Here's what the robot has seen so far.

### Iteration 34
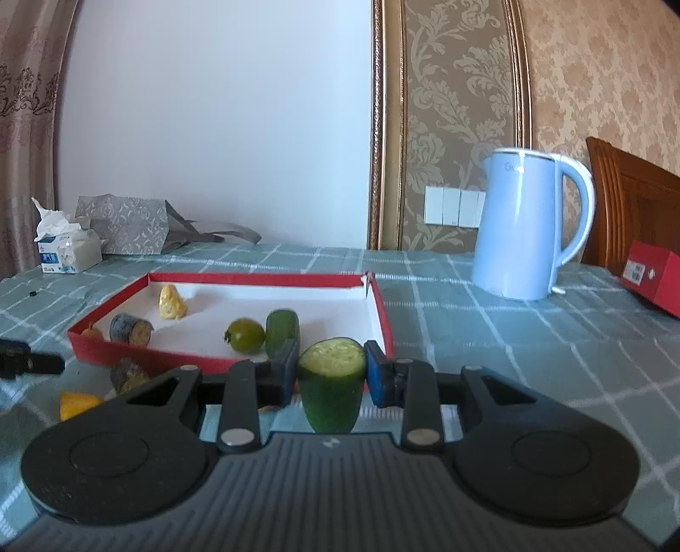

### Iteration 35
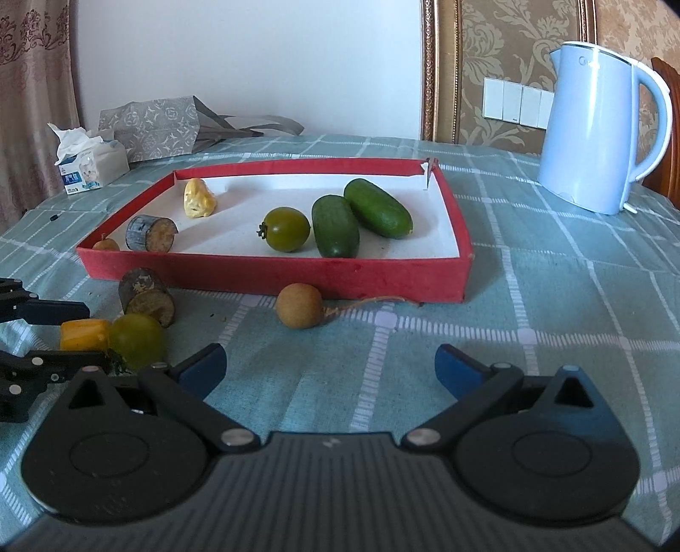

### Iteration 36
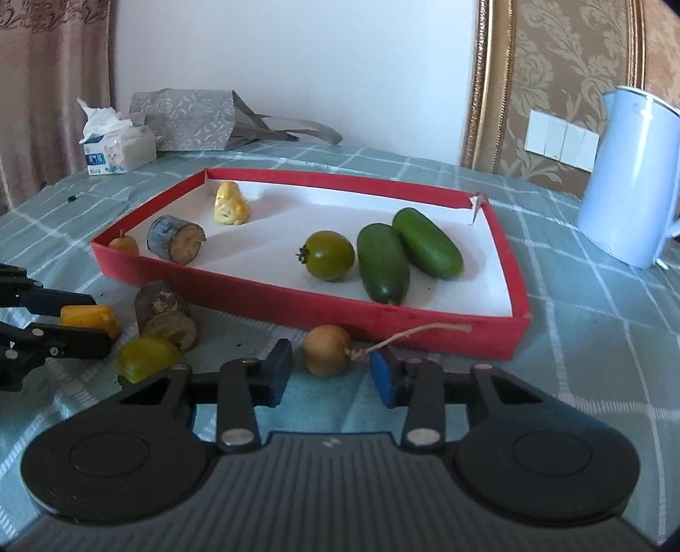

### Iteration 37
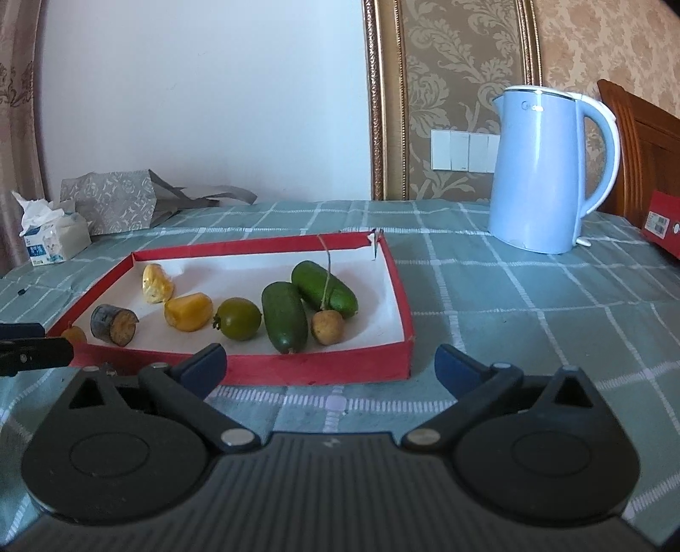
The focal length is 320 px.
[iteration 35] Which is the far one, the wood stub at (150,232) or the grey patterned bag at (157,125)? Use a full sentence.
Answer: Between the wood stub at (150,232) and the grey patterned bag at (157,125), the one lying at greater depth is the grey patterned bag.
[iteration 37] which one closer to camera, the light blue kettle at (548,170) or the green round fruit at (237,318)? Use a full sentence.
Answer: Of the light blue kettle at (548,170) and the green round fruit at (237,318), the camera is closer to the green round fruit.
